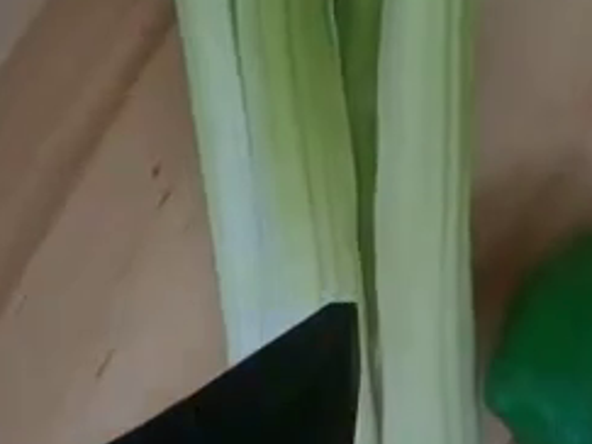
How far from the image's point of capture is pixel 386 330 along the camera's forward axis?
167 millimetres

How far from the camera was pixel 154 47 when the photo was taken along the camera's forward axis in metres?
0.181

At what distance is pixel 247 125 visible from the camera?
15.7cm

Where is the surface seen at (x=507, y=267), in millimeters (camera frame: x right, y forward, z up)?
(56, 201, -12)

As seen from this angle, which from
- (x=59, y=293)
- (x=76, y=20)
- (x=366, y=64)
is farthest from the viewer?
(x=59, y=293)

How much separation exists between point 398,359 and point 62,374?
0.087 metres

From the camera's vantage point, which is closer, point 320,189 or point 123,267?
point 320,189

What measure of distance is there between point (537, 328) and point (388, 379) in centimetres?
3.4

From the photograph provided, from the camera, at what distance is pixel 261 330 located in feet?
0.563

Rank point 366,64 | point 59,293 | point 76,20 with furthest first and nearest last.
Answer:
point 59,293 > point 76,20 > point 366,64

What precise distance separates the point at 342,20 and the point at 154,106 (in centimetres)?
5.2

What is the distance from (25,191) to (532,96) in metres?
0.119

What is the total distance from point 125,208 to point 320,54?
0.066 meters

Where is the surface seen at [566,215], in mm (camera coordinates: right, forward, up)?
(70, 197, 2)

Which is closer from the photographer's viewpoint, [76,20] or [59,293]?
[76,20]

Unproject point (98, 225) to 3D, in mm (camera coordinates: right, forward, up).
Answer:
(-44, 195, -1)

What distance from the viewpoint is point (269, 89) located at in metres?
0.153

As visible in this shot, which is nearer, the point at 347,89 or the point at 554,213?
the point at 347,89

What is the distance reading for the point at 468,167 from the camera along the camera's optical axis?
163 mm

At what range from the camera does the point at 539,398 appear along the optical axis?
0.162 metres

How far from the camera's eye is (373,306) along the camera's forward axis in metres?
0.166

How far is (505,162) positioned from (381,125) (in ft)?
0.161

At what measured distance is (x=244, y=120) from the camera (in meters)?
0.157
